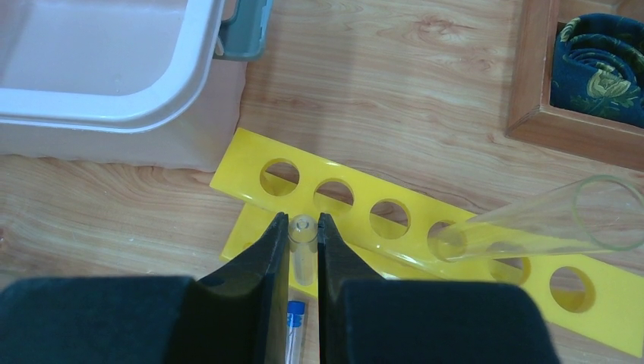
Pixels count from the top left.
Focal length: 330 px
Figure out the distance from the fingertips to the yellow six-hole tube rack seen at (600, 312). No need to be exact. About 151mm
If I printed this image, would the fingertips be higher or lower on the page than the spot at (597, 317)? Higher
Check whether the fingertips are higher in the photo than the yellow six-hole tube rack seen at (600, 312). Yes
